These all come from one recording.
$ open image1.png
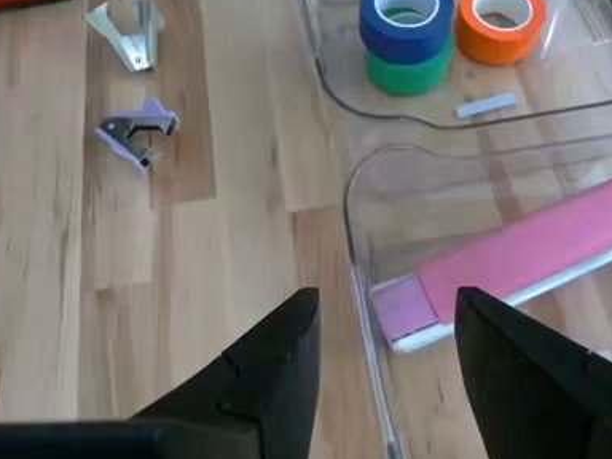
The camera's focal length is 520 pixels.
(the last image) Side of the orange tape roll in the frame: right.
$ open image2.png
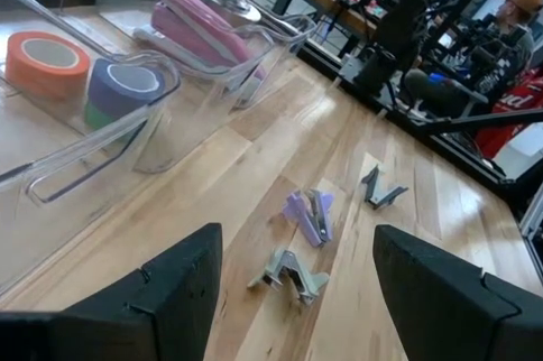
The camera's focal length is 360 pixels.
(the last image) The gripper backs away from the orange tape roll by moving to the right.
